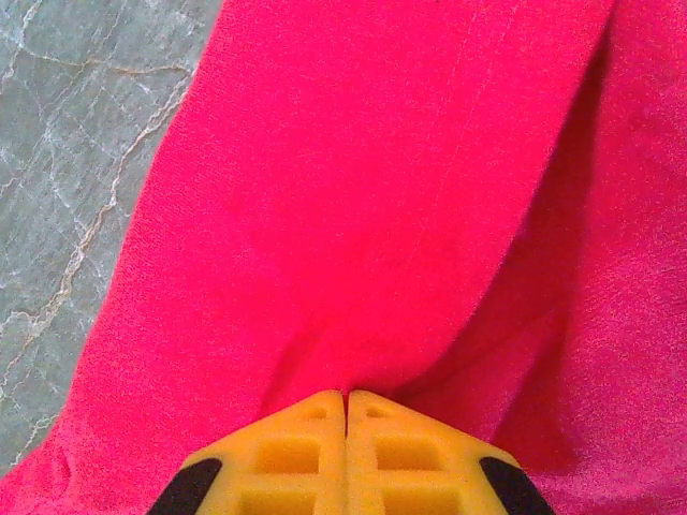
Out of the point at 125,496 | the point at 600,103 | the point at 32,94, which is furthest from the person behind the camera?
the point at 32,94

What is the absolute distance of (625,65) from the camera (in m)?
0.081

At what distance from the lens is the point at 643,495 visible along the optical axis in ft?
0.271

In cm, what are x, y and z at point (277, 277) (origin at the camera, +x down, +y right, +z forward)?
(0.6, -1.7, 10.3)

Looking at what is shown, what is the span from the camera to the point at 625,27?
80mm

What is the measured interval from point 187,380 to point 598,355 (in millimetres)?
95

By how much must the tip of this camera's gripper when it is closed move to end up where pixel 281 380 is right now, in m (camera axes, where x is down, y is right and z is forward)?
(-0.004, -0.017, 0.009)

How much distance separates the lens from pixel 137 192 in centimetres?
12.8

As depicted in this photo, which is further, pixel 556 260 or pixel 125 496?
pixel 125 496

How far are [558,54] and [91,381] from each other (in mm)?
136

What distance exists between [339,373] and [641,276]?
0.066 metres

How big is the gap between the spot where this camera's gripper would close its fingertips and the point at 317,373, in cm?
1.2

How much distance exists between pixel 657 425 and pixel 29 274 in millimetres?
188

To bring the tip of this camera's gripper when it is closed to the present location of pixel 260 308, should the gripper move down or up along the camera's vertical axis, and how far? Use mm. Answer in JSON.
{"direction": "up", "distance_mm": 22}

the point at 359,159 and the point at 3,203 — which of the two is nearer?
the point at 359,159

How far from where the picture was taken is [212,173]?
104mm

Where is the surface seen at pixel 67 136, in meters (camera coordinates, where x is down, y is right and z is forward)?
(-0.039, -0.094, 0.139)

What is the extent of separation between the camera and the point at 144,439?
109 mm

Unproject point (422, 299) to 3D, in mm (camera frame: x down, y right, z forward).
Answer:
(10, 16, 93)

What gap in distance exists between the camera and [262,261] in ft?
0.339

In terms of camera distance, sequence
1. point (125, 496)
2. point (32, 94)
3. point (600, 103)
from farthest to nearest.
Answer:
point (32, 94)
point (125, 496)
point (600, 103)

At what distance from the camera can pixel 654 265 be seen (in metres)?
0.080

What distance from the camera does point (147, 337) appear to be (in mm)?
108

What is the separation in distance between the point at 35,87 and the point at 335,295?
0.431 ft

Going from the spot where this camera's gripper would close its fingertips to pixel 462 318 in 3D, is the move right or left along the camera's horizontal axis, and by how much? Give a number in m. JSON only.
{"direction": "right", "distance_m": 0.025}
